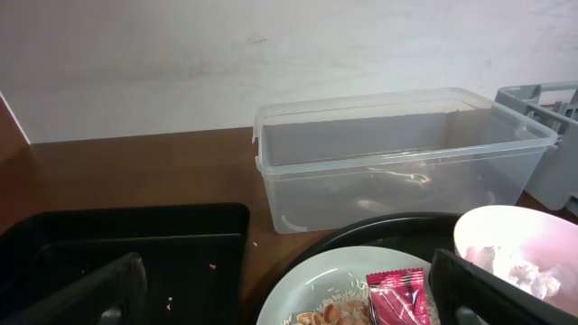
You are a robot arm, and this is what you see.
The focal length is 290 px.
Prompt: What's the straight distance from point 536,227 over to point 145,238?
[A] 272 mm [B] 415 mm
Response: [B] 415 mm

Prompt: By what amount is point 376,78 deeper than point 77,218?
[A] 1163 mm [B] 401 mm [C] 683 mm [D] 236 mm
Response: [D] 236 mm

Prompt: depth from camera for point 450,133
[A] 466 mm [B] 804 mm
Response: [A] 466 mm

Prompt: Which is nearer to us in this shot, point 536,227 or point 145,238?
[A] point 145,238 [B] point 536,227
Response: [B] point 536,227

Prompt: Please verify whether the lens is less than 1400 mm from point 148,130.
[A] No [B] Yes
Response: [B] Yes

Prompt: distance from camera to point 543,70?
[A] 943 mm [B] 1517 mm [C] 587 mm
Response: [C] 587 mm

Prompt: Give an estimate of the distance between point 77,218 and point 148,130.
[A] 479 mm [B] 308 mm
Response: [B] 308 mm

